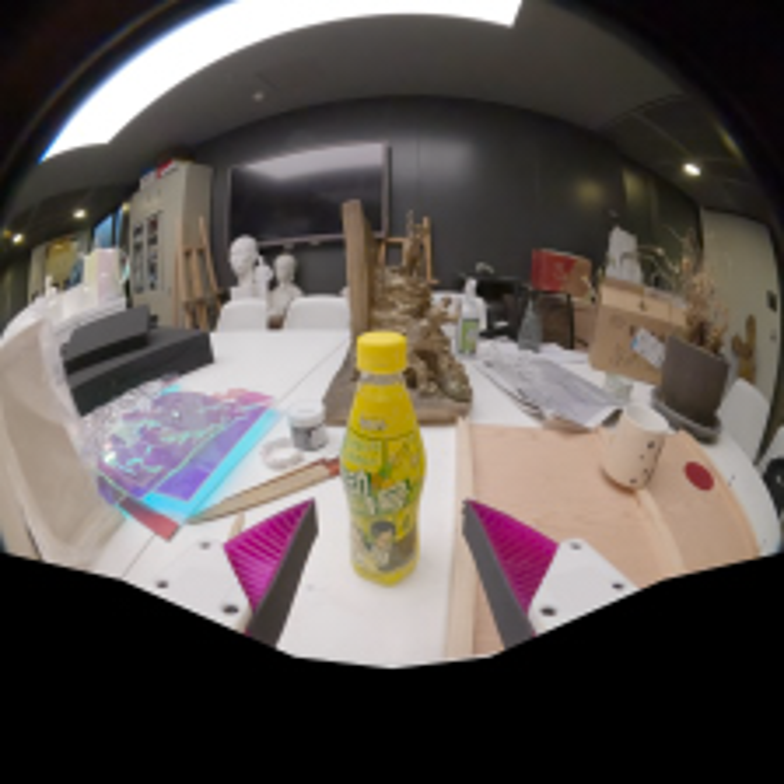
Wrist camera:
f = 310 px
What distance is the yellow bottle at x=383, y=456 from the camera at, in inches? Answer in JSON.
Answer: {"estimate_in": 7.6}
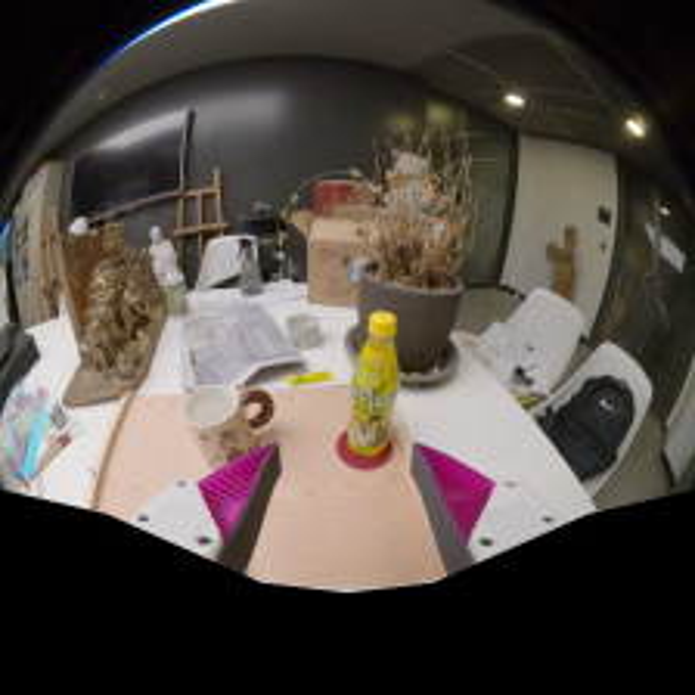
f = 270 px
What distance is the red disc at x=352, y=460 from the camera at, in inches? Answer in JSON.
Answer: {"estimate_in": 15.4}
